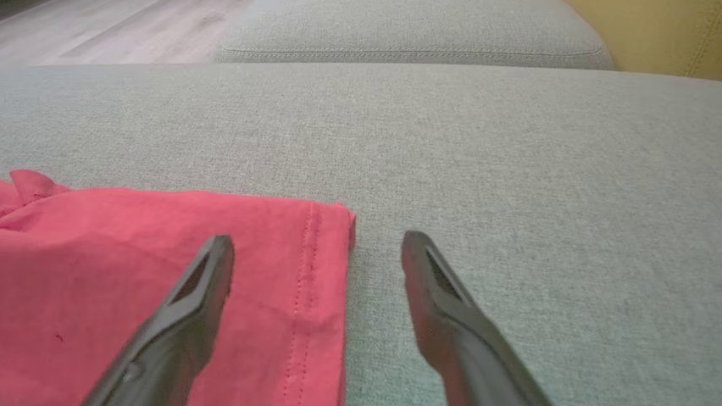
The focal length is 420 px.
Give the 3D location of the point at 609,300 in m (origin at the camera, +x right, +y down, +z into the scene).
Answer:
(0.096, 0.038, 0.172)

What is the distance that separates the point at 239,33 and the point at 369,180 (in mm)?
457

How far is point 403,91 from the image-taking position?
1.047ft

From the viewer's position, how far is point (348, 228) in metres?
0.170

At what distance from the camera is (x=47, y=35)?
1722 millimetres

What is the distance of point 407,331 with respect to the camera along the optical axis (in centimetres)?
15.7

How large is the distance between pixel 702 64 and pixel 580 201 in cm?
41.5

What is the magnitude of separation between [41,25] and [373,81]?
2.310 meters

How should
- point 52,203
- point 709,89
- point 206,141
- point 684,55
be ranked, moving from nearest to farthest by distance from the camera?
point 52,203 < point 206,141 < point 709,89 < point 684,55

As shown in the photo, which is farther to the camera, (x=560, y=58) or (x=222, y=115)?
(x=560, y=58)

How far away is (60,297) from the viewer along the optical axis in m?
0.128

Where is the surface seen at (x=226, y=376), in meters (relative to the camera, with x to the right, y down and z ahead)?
(-0.044, 0.057, 0.132)

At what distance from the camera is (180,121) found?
0.881 feet

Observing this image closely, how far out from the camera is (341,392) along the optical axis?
13.4 centimetres

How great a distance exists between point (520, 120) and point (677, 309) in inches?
5.84

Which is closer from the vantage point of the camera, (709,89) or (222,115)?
(222,115)

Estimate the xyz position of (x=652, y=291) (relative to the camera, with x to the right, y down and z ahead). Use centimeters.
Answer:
(11.5, 3.6, 17.7)

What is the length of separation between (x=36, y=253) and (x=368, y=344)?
0.120 m

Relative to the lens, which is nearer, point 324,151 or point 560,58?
point 324,151

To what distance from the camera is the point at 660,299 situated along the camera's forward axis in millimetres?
174

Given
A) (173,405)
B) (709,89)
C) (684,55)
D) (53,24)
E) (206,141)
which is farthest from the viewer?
(53,24)

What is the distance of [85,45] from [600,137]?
1947 millimetres

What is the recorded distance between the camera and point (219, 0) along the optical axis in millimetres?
2161
